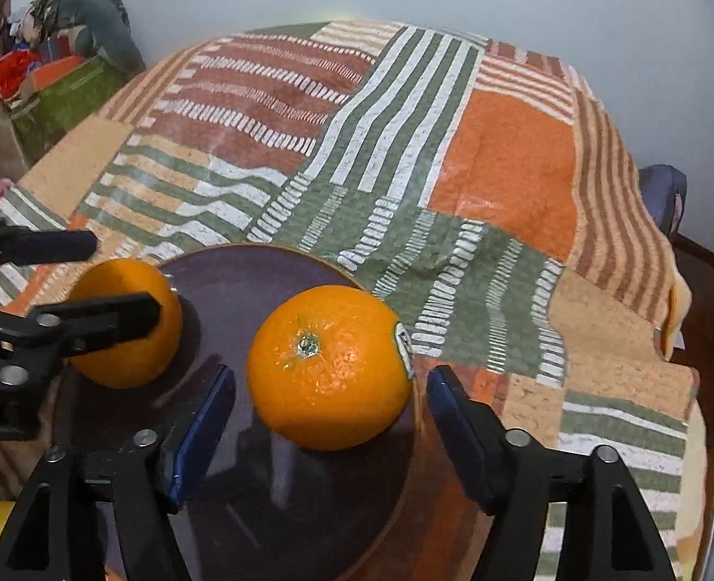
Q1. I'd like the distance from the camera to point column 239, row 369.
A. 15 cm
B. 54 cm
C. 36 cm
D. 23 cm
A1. A.

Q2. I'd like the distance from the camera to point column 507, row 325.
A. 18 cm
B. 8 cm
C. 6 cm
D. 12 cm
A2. A.

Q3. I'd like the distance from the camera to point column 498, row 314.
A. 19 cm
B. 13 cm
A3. A.

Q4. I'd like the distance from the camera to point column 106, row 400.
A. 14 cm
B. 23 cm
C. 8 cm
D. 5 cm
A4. A.

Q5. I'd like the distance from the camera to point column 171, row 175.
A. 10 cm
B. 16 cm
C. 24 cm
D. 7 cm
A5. C.

